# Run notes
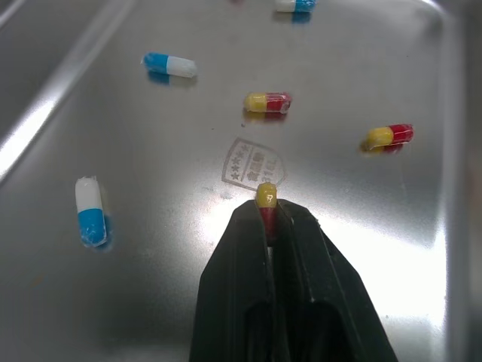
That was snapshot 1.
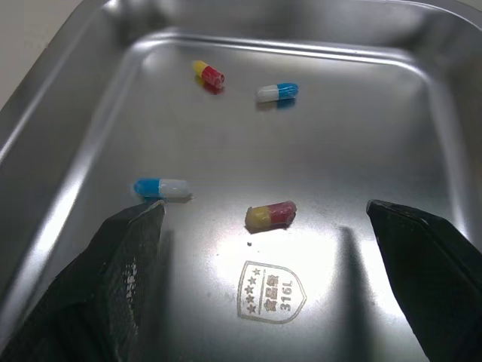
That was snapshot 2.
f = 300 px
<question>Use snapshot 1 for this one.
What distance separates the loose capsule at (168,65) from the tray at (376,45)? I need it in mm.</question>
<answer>102</answer>
